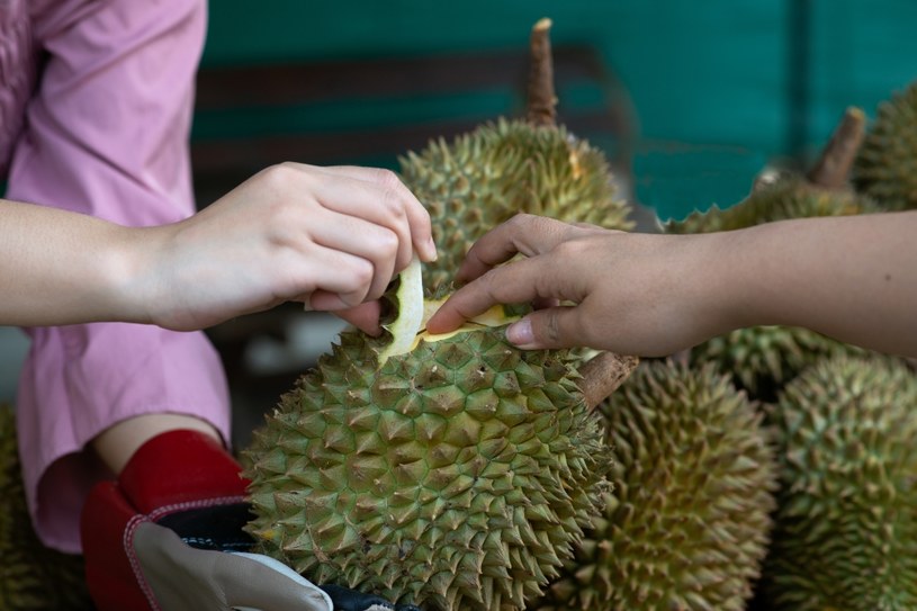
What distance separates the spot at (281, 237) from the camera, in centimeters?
Roughly 67.6 cm from the viewpoint.
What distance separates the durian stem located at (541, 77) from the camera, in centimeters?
Roughly 101.7 cm from the viewpoint.
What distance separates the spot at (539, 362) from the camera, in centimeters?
Roughly 74.9 cm from the viewpoint.
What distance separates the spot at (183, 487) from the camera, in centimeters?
Roughly 79.5 cm from the viewpoint.
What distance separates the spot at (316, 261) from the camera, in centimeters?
Roughly 67.8 cm from the viewpoint.
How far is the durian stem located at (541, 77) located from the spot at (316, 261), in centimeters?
Approximately 37.8 cm.
